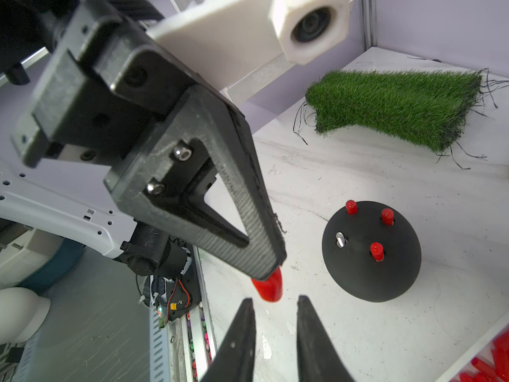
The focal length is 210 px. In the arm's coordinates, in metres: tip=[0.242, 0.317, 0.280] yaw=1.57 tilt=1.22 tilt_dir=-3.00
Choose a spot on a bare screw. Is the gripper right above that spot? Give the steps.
Bare screw: pixel (156, 187)
Where the gripper would land: (346, 362)
Gap right in the image ≈ -0.039 m
Gap up in the image ≈ 0.039 m
Image right, in the arm's axes = (cos(yaw), sin(yaw)) = (cos(1.57), sin(1.57)) = (0.001, 1.000)
Image up, in the arm's axes = (-sin(yaw), cos(yaw)) = (-1.000, 0.001)
Move = gap right · image right + gap up · image up = -0.039 · (0.001, 1.000) + 0.039 · (-1.000, 0.001) = (-0.039, -0.039) m
Target = tip + move = (0.242, 0.317) + (-0.039, -0.039) = (0.203, 0.278) m
Length of the move = √((-0.039)² + (-0.039)²) = 0.055 m
Lined up (within 0.02 m)? 0.055 ≥ 0.02, so no
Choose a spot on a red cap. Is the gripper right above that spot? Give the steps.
Red cap: pixel (376, 248)
Where the gripper would land: (346, 362)
Gap right in the image ≈ 0.064 m
Gap up in the image ≈ 0.077 m
Image right, in the arm's axes = (cos(yaw), sin(yaw)) = (cos(1.57), sin(1.57)) = (0.001, 1.000)
Image up, in the arm's axes = (-sin(yaw), cos(yaw)) = (-1.000, 0.001)
Move = gap right · image right + gap up · image up = 0.064 · (0.001, 1.000) + 0.077 · (-1.000, 0.001) = (-0.077, 0.064) m
Target = tip + move = (0.242, 0.317) + (-0.077, 0.064) = (0.165, 0.381) m
Length of the move = √((-0.077)² + 0.064²) = 0.100 m
Lined up (within 0.02 m)? 0.100 ≥ 0.02, so no
